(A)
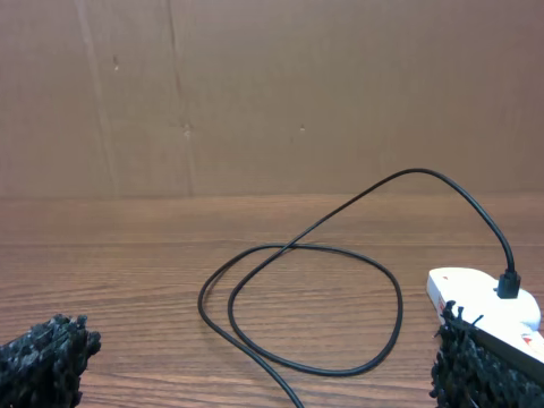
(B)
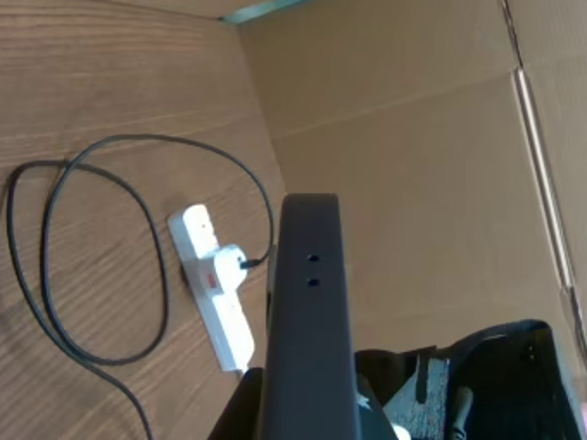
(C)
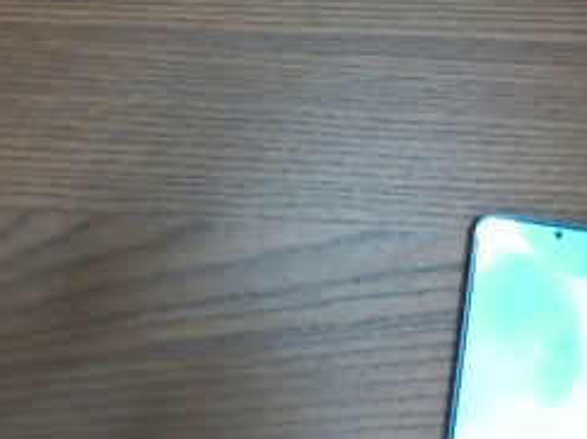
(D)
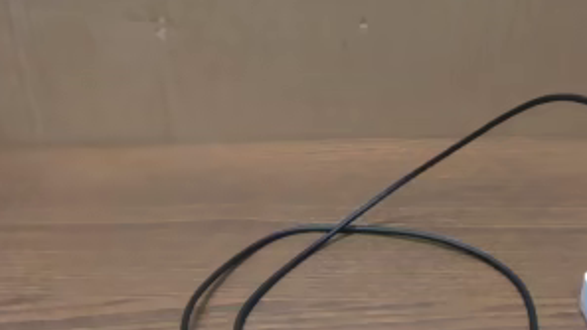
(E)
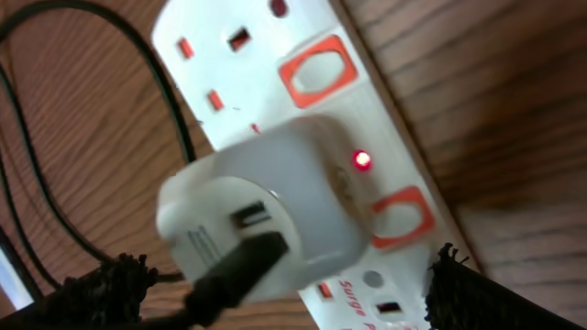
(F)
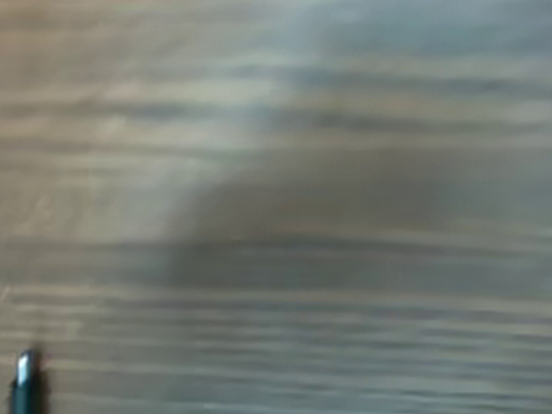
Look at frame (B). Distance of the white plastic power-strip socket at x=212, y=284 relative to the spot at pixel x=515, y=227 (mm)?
547
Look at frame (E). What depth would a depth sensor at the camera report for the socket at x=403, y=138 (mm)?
97
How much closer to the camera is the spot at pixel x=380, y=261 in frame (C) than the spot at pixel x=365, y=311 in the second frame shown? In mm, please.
679
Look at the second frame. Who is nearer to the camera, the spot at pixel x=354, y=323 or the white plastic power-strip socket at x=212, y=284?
white plastic power-strip socket at x=212, y=284
